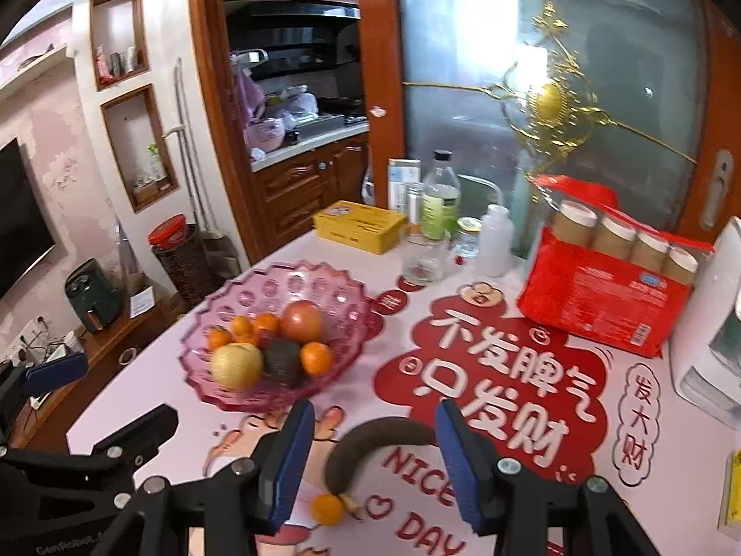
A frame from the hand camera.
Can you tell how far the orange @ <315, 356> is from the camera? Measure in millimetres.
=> approx. 360 millimetres
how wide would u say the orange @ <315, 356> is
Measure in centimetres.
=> approx. 4 centimetres
